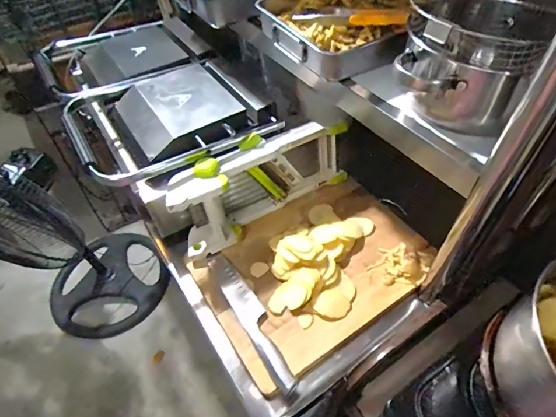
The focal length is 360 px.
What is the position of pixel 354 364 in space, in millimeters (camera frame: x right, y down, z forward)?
(118, 240, 558)

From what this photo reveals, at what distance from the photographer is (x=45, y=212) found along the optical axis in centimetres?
130.9

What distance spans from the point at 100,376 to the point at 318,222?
113.2cm

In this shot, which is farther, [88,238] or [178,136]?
[88,238]

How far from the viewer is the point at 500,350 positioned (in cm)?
42.7

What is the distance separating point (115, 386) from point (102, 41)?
1.132m

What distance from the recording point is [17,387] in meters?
1.347

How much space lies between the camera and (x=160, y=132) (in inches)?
25.76

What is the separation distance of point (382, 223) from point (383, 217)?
0.016 meters

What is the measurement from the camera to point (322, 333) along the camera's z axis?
58.2 centimetres

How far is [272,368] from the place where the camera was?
21.61 inches

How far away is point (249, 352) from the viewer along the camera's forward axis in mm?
572

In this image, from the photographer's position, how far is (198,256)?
26.67 inches

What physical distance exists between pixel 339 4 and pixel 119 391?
4.504 feet

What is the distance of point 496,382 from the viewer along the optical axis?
0.431m

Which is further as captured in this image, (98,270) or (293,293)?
(98,270)

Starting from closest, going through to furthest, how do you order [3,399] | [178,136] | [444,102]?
1. [444,102]
2. [178,136]
3. [3,399]

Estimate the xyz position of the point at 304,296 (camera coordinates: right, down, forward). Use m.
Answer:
(0.045, 0.149, 0.612)

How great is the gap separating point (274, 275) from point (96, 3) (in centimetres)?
77.0

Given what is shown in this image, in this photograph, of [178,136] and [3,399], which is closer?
[178,136]

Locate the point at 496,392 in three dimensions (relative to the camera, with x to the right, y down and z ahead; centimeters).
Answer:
(26.1, 22.0, 42.9)

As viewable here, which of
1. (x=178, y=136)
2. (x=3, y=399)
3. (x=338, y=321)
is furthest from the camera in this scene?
(x=3, y=399)

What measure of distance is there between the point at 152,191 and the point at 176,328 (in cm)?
91.6
